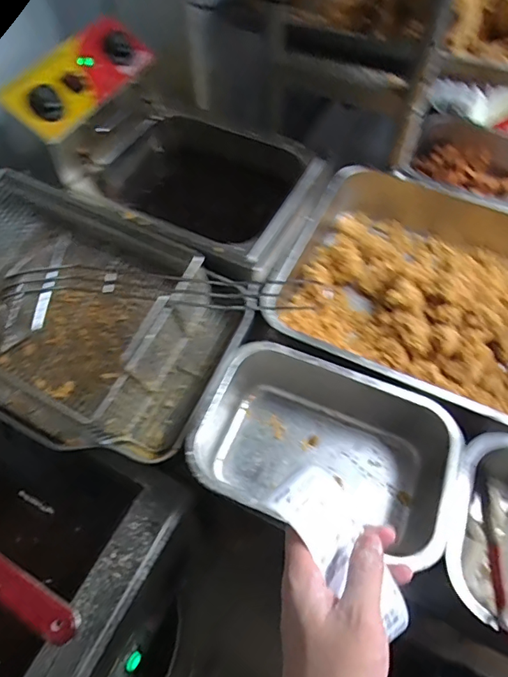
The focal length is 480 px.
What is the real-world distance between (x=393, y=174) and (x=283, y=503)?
0.701 meters

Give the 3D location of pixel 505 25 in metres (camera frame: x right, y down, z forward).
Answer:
(0.427, -0.531, 0.810)

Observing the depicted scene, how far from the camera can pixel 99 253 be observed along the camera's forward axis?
0.752 meters

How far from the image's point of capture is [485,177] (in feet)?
3.225

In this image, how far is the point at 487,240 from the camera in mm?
909

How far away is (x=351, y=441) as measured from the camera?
2.295 ft

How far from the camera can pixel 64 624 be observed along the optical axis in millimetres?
481

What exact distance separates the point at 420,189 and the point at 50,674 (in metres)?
0.883

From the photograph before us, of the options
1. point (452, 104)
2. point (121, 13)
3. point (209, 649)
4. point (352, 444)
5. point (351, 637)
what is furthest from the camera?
point (209, 649)

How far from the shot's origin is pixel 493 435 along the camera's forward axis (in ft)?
1.966

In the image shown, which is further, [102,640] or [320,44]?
[320,44]

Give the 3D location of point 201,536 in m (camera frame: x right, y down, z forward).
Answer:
(-0.106, 0.401, 0.987)

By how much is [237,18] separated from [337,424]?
2.324ft

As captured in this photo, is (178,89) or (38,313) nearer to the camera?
(38,313)

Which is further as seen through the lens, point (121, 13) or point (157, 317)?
point (121, 13)

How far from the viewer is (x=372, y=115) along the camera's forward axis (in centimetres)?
82.0

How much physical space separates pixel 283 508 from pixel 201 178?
0.662m

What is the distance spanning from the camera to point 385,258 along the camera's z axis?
86.9 cm

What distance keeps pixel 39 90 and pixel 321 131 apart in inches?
21.45

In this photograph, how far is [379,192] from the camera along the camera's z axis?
89.0 cm

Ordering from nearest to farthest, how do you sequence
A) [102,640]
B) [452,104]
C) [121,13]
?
[102,640] → [121,13] → [452,104]

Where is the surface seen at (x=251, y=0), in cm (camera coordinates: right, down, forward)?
(-0.5, -56.1, 78.5)

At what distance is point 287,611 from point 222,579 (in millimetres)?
801
